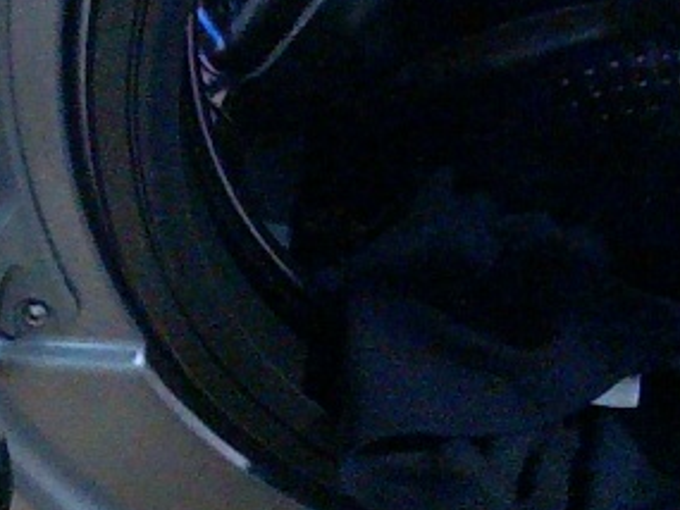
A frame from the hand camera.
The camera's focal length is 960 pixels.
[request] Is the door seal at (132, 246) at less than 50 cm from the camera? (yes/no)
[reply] Yes
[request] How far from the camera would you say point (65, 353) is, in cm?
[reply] Approximately 34.5 cm
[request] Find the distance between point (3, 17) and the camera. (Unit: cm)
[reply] Approximately 27.2 cm
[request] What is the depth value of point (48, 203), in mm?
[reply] Approximately 313 mm
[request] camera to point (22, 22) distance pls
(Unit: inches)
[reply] Approximately 10.9 in
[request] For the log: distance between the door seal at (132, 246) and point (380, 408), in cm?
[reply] Approximately 11.6 cm
